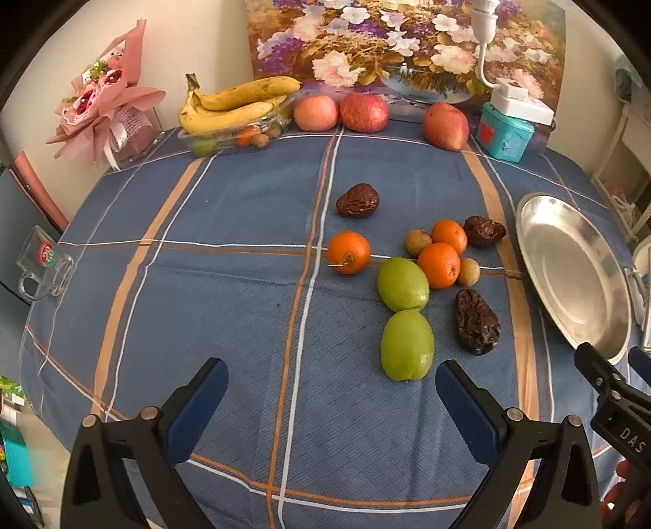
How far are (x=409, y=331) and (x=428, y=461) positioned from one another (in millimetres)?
103

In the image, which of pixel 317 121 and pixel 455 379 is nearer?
pixel 455 379

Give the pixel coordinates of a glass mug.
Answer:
(45, 265)

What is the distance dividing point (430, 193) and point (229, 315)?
0.252 m

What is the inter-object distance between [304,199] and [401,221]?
0.360 ft

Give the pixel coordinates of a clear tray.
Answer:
(229, 138)

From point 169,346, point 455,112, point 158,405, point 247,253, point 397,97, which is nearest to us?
point 158,405

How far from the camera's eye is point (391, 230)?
0.788 feet

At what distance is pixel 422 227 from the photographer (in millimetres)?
239

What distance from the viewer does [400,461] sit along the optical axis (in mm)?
144

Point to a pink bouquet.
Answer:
(106, 106)

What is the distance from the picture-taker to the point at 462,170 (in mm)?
281

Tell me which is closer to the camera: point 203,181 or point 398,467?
point 398,467

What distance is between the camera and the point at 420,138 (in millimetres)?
327

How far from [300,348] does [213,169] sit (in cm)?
30.0

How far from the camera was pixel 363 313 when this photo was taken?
0.663 feet

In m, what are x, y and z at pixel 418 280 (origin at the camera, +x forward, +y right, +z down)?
(0.180, 0.067, -0.004)

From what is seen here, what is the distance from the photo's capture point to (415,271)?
18.4 cm

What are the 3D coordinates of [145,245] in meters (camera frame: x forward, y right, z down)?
(0.256, -0.238, -0.052)

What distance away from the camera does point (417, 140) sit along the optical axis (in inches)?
12.71
